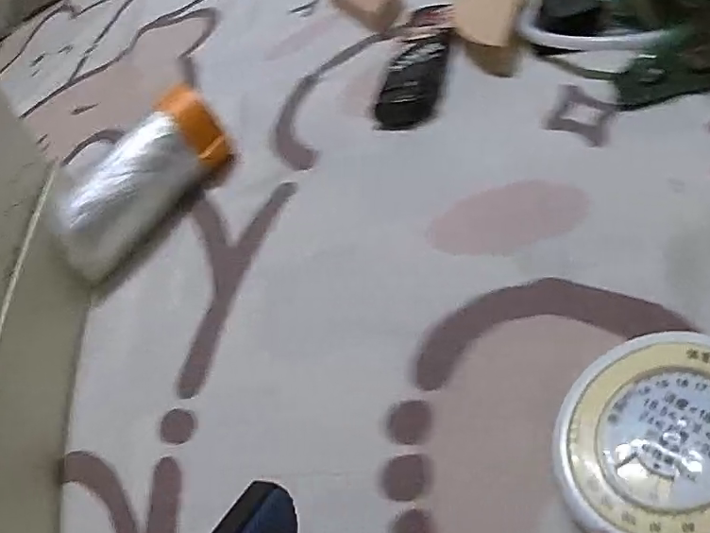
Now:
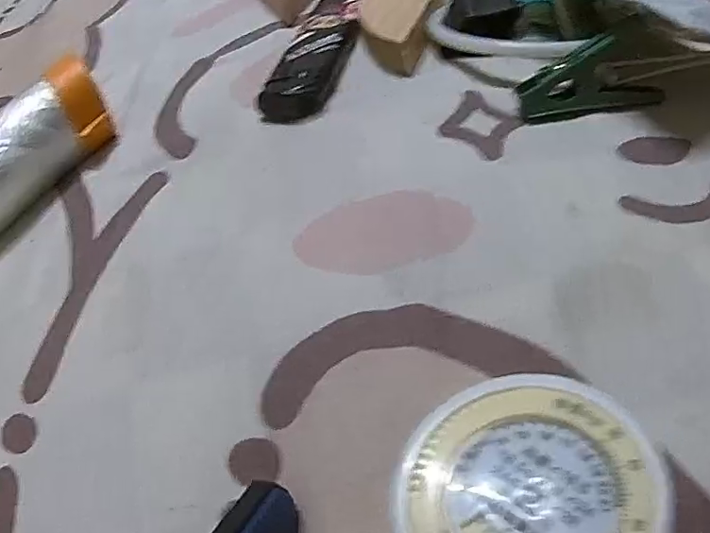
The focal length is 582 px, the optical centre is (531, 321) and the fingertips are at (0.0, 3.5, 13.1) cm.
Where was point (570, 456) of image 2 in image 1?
[704, 398]
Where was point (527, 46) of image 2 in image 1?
[614, 39]
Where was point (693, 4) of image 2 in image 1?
out of view
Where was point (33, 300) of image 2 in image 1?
[176, 308]
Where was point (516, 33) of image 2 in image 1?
[602, 28]
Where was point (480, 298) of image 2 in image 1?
[602, 268]
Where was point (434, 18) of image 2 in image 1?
[524, 20]
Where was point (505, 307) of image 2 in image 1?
[626, 274]
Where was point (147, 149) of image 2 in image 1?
[269, 164]
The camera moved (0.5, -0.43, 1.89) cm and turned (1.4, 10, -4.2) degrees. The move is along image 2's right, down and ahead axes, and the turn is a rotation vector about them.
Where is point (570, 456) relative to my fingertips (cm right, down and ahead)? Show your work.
Same point in image 1: (704, 398)
Lens distortion: small
Without the rotation = (704, 398) rotated by (-1.4, -10, 4.2) degrees = (592, 418)
Parallax in y = 418 - 456 = -38 px
Pixels from centre = 418 - 321 = 97 px
Depth = (focal length × move down - pixels from centre × move ahead) / parallax = (582 × (-0.43) - 97 × 1.89) / (-38) = (-250.26 - 183.33) / (-38) = -433.59 / (-38) = 11.4 cm
Right of the camera = (x - centre x) × depth / focal length = (570 - 531) × 11.4 / 582 = 0.8 cm
Down from the camera = (y - centre y) × depth / focal length = (456 - 321) × 11.4 / 582 = 2.6 cm
Offset = (right, down, depth) - fingertips = (0.8, 2.6, 11.4) - (0.0, 3.5, 13.1) = (0.8, -0.9, -1.7) cm
Between the fingers? maybe
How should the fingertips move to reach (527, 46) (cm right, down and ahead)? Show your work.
Same point in image 1: (614, 39)
Lens distortion: too large to triangulate
Depth by eye ≈ 18.1 cm
Right of the camera ≈ -0.2 cm
Down from the camera ≈ -9.3 cm
Offset = (right, down, depth) - fingertips = (-0.2, -9.3, 18.1) - (0.0, 3.5, 13.1) = (-0.2, -12.8, 5.0) cm
Between the fingers? no
